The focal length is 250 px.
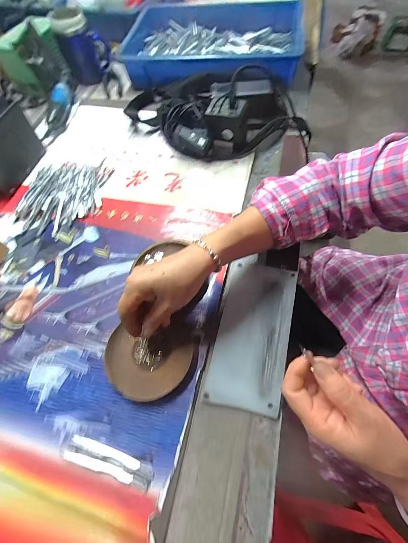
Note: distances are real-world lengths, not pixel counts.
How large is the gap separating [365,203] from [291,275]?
13.1 cm

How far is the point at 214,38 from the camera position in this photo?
0.662 m

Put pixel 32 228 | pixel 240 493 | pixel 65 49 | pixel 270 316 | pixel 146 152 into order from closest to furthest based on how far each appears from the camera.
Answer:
pixel 240 493
pixel 270 316
pixel 32 228
pixel 146 152
pixel 65 49

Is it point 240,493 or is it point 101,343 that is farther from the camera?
point 101,343

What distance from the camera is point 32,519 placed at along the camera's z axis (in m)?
0.263

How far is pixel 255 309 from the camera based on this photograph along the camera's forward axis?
1.138 feet

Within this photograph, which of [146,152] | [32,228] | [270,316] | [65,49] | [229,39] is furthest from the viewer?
[229,39]

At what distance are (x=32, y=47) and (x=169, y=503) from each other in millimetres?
873

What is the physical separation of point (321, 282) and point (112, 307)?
0.353m

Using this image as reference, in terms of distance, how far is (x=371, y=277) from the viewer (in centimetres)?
42.0

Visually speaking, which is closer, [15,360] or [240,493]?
[240,493]

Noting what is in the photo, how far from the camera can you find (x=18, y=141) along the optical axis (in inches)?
19.37

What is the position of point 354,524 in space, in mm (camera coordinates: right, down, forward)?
(351, 589, 549)

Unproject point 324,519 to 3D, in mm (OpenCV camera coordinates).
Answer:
(286, 588, 562)

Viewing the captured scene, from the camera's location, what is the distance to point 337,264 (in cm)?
44.9

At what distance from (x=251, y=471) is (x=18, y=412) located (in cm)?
30.1

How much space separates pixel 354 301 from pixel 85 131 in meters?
0.664

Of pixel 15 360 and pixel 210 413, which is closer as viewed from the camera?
pixel 210 413

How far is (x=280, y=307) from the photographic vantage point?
34.4 cm

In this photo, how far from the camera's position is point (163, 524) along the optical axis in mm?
252

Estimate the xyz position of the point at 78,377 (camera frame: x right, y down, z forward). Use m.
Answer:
(-0.170, 0.144, 0.333)

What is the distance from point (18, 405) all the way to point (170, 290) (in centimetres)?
26.6

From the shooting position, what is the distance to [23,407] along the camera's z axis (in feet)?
1.053
